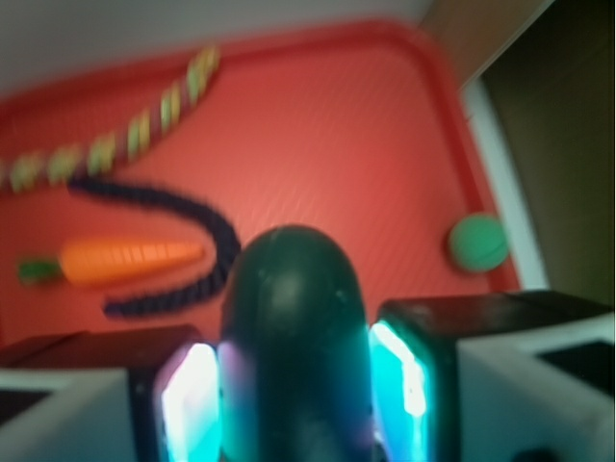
How much is the width of the green ball at (477,241)?
[A] 76 mm [B] 38 mm
[B] 38 mm
